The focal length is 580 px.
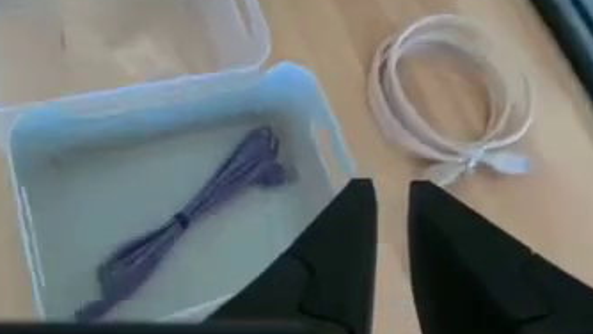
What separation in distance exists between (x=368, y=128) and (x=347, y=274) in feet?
1.403

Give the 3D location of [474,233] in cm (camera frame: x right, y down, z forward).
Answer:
(2.5, 0.9, 8.1)

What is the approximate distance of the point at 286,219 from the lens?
0.438 metres

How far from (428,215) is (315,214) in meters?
0.353

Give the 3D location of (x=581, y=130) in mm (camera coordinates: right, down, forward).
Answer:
(288, -36, 561)

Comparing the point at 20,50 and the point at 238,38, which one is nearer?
the point at 20,50

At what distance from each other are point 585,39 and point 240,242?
0.433m

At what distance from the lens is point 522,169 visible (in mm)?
506

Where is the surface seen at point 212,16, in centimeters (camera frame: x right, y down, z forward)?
(-7.1, -12.8, 48.9)

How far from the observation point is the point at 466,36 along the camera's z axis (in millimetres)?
566

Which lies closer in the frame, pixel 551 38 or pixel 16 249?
pixel 16 249

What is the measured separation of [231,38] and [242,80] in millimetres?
101

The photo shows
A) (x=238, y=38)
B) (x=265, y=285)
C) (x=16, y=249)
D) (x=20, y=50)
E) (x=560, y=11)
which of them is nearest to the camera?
(x=265, y=285)

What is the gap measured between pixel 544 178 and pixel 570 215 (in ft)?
0.133

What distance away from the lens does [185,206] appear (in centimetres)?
41.2

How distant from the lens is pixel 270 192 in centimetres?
44.2

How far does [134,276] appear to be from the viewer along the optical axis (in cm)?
39.0

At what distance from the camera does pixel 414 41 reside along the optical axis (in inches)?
21.08

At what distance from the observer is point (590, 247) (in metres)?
0.510

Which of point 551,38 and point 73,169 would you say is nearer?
point 73,169

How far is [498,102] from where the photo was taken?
1.779ft

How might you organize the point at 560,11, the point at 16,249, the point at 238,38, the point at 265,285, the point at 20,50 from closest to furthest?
the point at 265,285, the point at 16,249, the point at 20,50, the point at 238,38, the point at 560,11

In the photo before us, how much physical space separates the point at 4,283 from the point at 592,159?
0.507 meters
